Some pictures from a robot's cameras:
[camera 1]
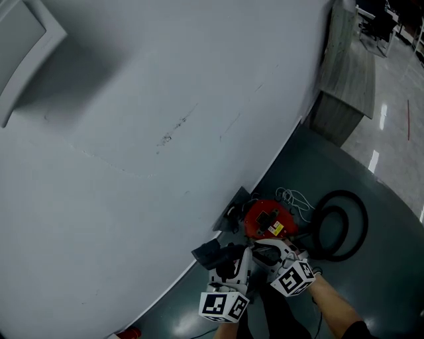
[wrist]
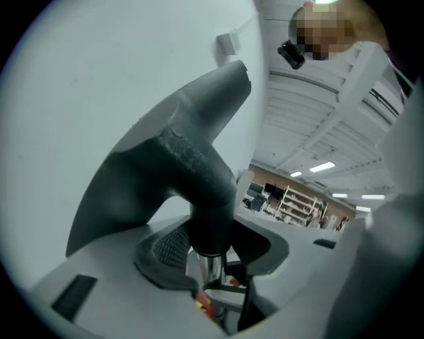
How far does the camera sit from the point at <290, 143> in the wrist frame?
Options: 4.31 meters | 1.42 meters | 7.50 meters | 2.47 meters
2.47 meters
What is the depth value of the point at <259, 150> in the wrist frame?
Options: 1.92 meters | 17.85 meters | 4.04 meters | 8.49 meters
4.04 meters
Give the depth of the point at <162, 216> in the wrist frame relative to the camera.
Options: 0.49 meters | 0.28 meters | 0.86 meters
0.28 meters
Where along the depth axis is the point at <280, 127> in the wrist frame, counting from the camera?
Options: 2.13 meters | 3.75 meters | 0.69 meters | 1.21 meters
2.13 meters
